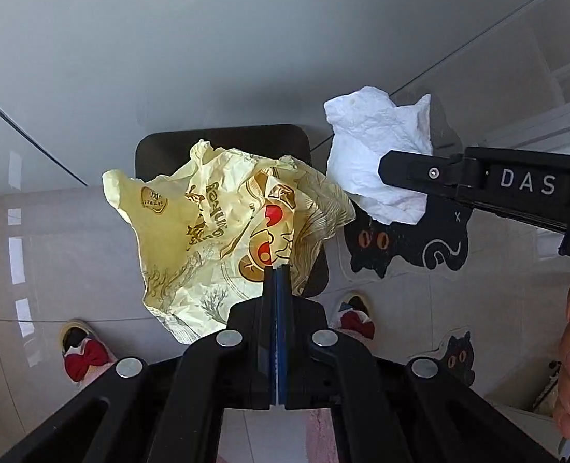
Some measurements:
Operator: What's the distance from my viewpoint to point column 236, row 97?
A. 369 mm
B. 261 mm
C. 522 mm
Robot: B
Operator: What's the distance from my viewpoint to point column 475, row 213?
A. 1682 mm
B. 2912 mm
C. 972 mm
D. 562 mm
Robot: C
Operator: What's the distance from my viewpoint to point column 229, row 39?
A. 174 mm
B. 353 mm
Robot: A
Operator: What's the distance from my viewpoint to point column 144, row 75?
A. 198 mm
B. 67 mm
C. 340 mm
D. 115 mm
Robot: A
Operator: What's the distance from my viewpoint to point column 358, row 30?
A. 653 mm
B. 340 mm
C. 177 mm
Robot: C
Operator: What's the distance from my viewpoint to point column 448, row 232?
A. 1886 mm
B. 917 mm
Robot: B
